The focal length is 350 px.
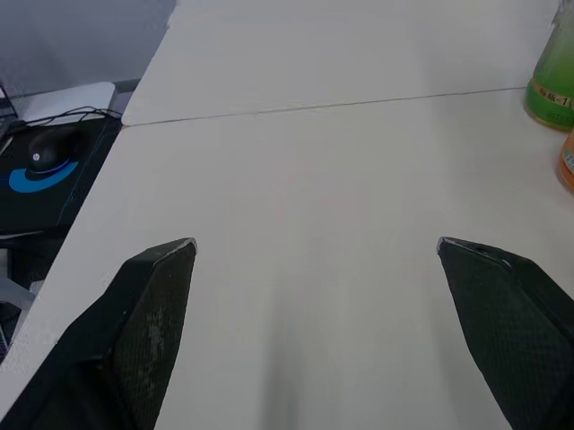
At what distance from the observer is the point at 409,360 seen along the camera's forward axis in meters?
0.16

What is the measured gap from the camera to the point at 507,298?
0.07 metres

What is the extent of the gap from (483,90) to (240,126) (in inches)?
7.98

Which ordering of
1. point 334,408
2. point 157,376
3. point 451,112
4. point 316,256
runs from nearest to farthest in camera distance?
point 157,376 < point 334,408 < point 316,256 < point 451,112

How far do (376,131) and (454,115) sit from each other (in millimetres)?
62

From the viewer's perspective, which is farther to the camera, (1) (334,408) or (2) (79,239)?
(2) (79,239)

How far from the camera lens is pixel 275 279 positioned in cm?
20.0

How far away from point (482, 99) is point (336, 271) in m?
0.20

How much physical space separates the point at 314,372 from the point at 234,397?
39 mm

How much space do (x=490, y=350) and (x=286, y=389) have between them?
111 mm

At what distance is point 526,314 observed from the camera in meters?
0.07

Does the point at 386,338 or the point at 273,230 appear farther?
the point at 273,230

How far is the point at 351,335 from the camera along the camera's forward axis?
0.576 ft

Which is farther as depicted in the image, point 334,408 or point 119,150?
point 119,150

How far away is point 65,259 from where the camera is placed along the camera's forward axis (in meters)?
0.24

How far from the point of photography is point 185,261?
0.09 meters

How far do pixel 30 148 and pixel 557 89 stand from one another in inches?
30.77

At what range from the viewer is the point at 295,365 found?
0.560 ft

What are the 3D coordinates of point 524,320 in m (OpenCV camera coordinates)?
(0.045, 0.020, 0.066)

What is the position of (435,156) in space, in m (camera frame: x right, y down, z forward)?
(0.104, -0.042, 0.247)

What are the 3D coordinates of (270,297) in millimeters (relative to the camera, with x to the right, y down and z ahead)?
(-10, 45, 194)

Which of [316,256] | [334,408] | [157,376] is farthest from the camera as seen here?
[316,256]

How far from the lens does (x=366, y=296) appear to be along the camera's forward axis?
0.19 meters
